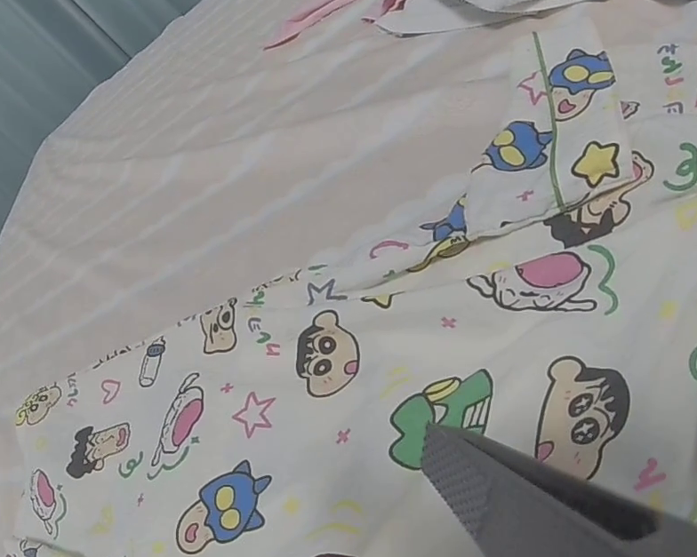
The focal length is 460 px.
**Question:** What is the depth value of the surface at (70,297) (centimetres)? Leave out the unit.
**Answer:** 44.5

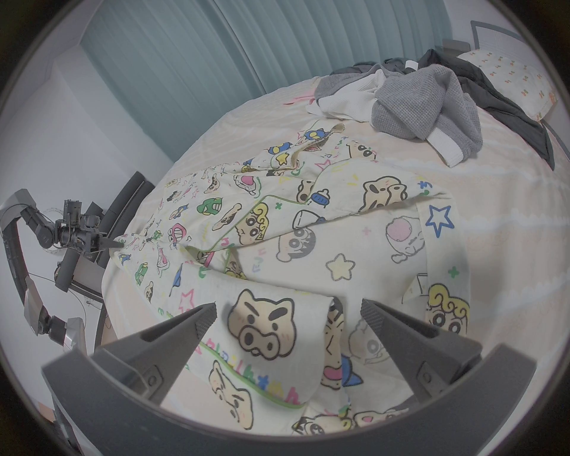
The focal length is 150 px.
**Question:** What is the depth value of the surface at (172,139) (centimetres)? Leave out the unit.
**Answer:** 152.3

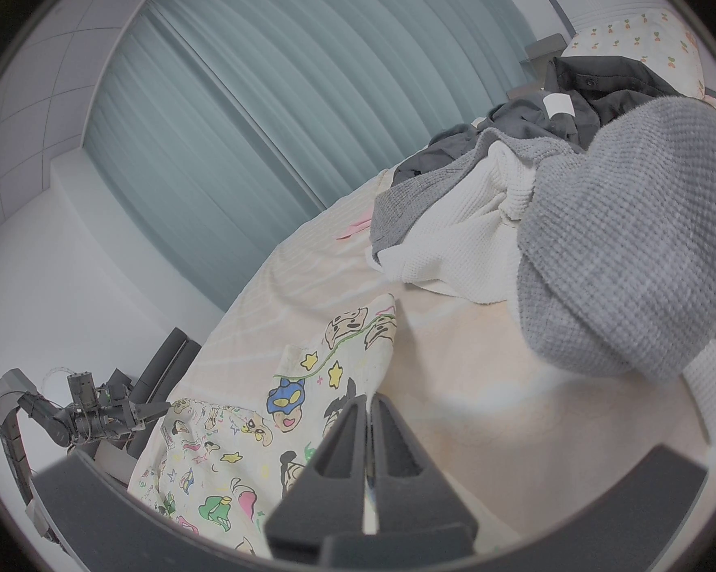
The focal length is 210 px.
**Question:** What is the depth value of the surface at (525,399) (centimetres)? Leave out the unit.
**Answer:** 7.7

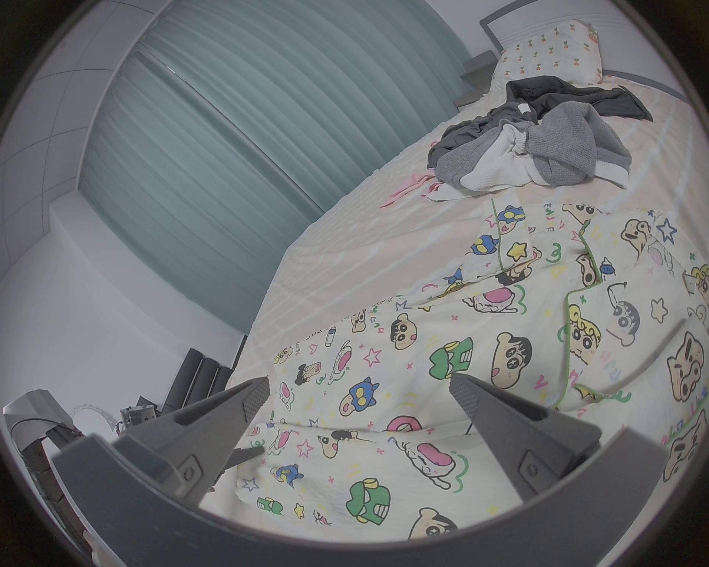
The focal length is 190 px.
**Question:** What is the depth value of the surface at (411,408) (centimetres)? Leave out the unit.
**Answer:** 15.9

